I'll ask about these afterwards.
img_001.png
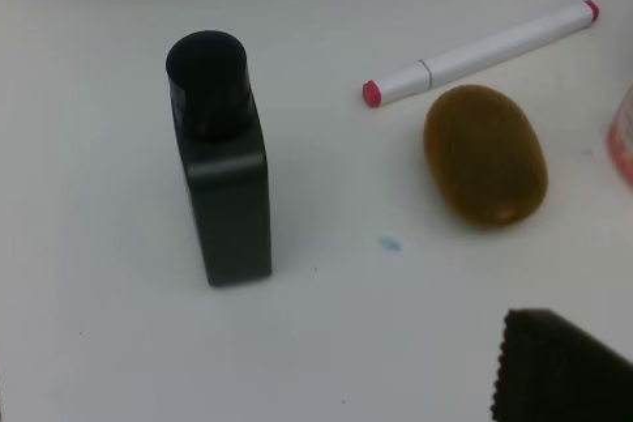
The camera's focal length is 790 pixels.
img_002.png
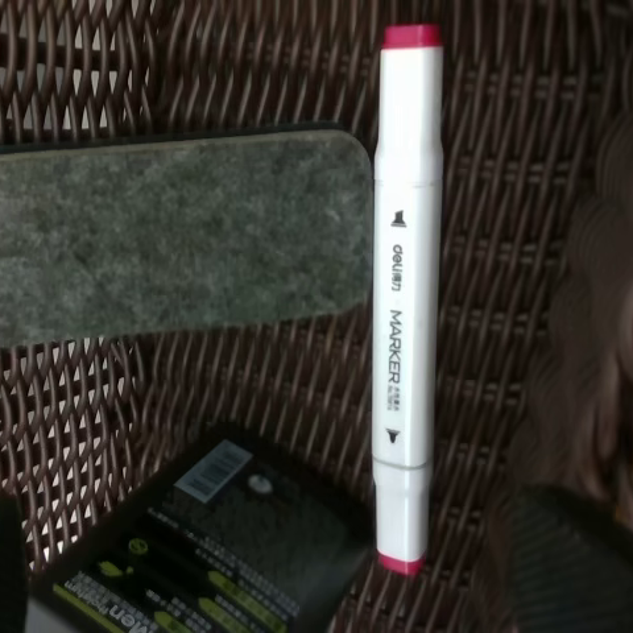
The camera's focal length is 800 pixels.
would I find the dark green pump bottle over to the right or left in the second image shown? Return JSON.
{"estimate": "left"}
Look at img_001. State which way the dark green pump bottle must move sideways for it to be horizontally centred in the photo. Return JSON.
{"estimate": "right"}
